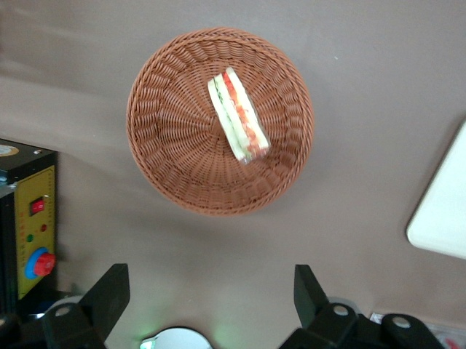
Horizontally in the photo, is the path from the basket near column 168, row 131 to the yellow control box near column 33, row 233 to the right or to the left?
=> Left
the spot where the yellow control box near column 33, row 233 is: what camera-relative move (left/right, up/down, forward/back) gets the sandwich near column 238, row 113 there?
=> Left: 14.1 inches, then down: 7.4 inches, then forward: 3.9 inches
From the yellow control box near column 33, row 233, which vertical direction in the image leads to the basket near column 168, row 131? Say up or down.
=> Up
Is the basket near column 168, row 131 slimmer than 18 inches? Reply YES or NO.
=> YES
